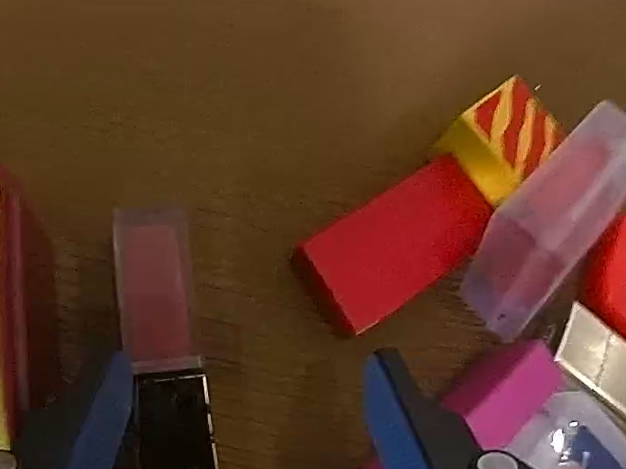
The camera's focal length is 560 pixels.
- Would the pink block @ x=503, y=390 have a smaller row number than the red block @ x=372, y=260 in an image array where row 0 is the top?
- no
- With the origin at the pink block @ x=503, y=390 and x increasing to the right in the image, is the red block @ x=372, y=260's x coordinate negative or positive?
- negative
- On a slide of this picture viewed from its printed side, which way from the red block @ x=372, y=260 is the pink block @ x=503, y=390, left or right?
- right
